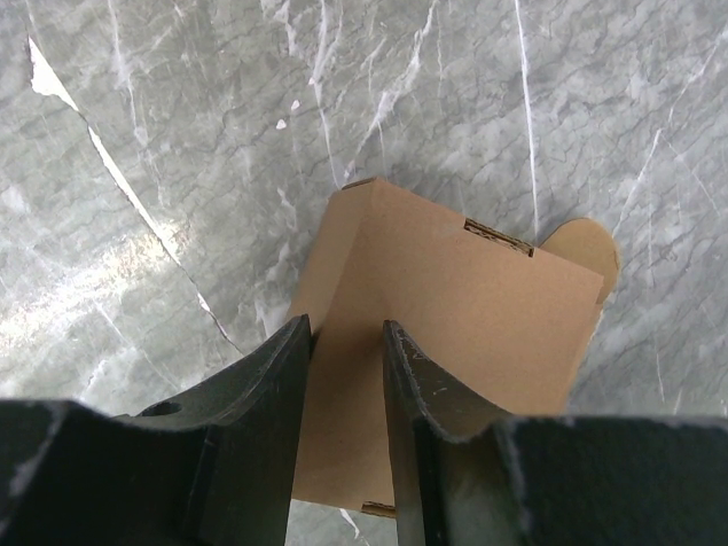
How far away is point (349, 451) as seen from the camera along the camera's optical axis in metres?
0.15

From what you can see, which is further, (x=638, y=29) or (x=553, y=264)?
(x=638, y=29)

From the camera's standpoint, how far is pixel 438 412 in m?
0.07

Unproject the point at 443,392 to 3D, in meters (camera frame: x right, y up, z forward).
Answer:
(0.015, -0.023, 0.086)

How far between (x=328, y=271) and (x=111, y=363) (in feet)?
0.34

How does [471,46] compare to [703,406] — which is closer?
[471,46]

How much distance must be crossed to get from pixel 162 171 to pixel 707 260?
305 millimetres

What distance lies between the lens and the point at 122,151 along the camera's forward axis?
18.1 cm

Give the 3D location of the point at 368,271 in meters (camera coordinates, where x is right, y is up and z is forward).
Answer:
(0.002, 0.001, 0.149)

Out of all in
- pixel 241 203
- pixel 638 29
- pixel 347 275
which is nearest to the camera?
pixel 347 275

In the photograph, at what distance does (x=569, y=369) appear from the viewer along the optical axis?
0.17m

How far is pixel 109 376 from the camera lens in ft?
0.62

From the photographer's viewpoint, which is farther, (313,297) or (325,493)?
(313,297)

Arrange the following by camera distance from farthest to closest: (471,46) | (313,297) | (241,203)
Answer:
1. (471,46)
2. (241,203)
3. (313,297)

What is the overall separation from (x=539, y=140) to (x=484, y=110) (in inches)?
1.36

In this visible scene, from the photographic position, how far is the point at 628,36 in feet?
0.78

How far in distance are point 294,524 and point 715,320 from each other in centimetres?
27.4

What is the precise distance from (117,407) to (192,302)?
55 mm

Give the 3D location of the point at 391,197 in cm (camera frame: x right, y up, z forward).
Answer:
(0.9, 2.5, 15.0)

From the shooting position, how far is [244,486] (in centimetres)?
6.8

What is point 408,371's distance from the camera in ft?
0.32

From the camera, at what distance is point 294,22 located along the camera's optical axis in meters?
0.19

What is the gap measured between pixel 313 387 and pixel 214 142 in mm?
113
